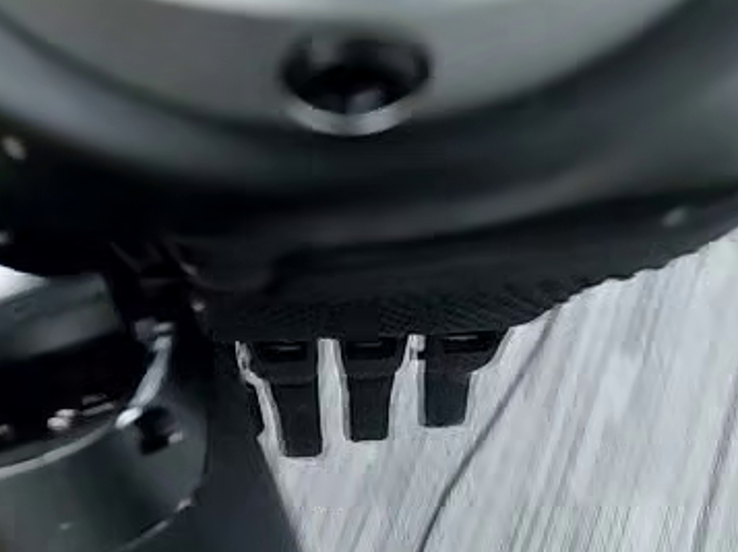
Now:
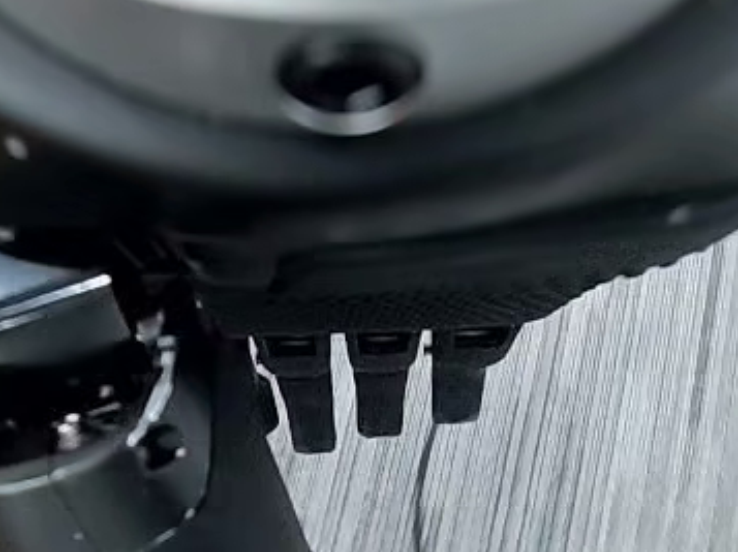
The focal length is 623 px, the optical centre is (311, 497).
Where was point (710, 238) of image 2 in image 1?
on the gripper
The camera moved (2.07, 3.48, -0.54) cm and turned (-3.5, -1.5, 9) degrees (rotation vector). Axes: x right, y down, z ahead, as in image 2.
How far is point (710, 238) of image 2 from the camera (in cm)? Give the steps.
Match in image 1: it moves with the camera, so can't triangulate
Depth by eye ~ 6.1 cm
